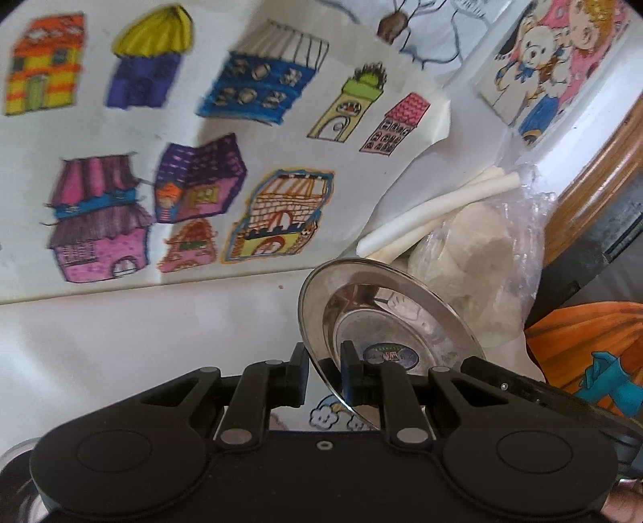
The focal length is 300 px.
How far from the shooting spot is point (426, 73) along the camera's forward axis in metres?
0.168

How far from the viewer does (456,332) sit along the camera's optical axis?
0.711 feet

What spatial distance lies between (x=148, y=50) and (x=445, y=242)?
0.333 metres

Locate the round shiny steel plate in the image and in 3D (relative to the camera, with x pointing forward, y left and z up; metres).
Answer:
(385, 322), at (0.211, -0.044, -0.032)

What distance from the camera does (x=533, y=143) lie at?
0.330 m

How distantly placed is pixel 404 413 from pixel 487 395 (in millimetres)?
29

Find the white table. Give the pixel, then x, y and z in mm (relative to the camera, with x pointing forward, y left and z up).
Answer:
(120,329), at (181, 149, -38)

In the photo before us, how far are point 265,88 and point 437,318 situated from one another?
0.200m

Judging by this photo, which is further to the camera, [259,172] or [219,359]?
[219,359]

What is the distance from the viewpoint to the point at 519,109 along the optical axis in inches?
9.73

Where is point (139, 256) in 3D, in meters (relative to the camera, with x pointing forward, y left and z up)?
(0.191, 0.136, 0.016)

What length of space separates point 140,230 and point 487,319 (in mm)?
387

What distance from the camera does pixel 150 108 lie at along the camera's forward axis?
0.366ft

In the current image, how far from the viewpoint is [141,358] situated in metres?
0.180

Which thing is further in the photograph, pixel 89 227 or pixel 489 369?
pixel 489 369

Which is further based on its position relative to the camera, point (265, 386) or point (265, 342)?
point (265, 342)

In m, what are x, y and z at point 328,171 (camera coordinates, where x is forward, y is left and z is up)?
(0.219, -0.003, 0.081)

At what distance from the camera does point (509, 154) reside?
303mm

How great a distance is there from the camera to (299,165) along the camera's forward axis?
0.658ft
